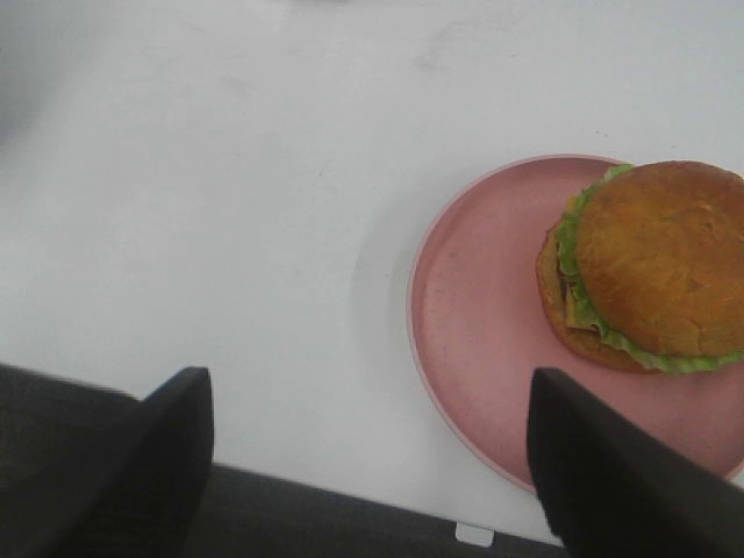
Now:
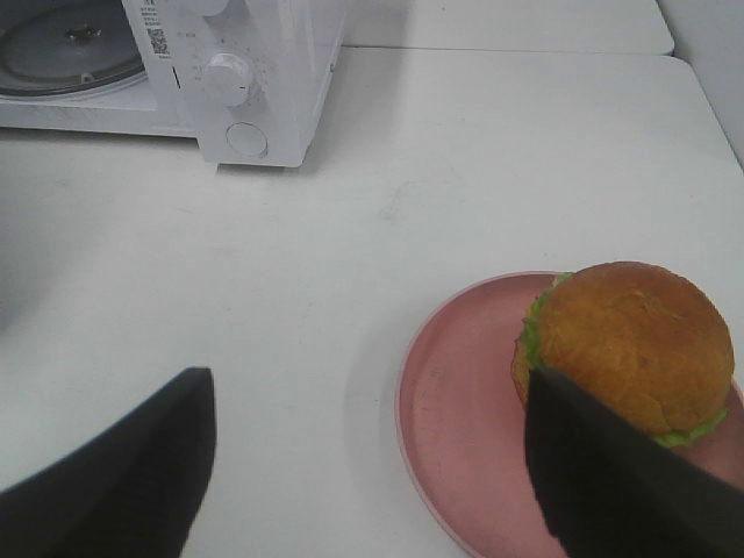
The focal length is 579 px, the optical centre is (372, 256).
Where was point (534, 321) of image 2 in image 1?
[575, 218]
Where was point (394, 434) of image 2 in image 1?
[402, 312]
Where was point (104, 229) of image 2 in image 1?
[101, 38]
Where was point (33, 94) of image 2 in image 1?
out of view
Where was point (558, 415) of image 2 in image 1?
on the gripper
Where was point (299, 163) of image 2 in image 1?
out of view
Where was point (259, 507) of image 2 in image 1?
[258, 367]
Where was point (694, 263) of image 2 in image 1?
out of view
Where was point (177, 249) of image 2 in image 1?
[183, 73]
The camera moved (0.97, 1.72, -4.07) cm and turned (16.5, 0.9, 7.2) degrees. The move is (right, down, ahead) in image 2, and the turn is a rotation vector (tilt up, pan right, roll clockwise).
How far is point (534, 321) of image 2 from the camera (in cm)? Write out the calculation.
Match in image 1: (575, 218)
Lens distortion: small
Corrected for the turn = (575, 218) rotated by (-16.5, -0.9, -7.2) degrees = (572, 361)
Parallax in y = 361 − 321 = 40 px
Pixels from centre = 361 − 256 = 105 px
Depth = (focal length × move down − pixels from centre × move ahead) / parallax = (579 × 1.72 − 105 × (-4.07)) / 40 = (995.88 − (-427.35)) / 40 = 1423.23 / 40 = 35.6 cm
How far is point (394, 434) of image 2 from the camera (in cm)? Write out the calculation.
Match in image 1: (402, 312)
Lens distortion: small
Corrected for the turn = (402, 312) rotated by (-16.5, -0.9, -7.2) degrees = (413, 486)
Parallax in y = 486 − 434 = 52 px
Pixels from centre = 486 − 256 = 230 px
Depth = (focal length × move down − pixels from centre × move ahead) / parallax = (579 × 1.72 − 230 × (-4.07)) / 52 = (995.88 − (-936.1)) / 52 = 1931.98 / 52 = 37.2 cm
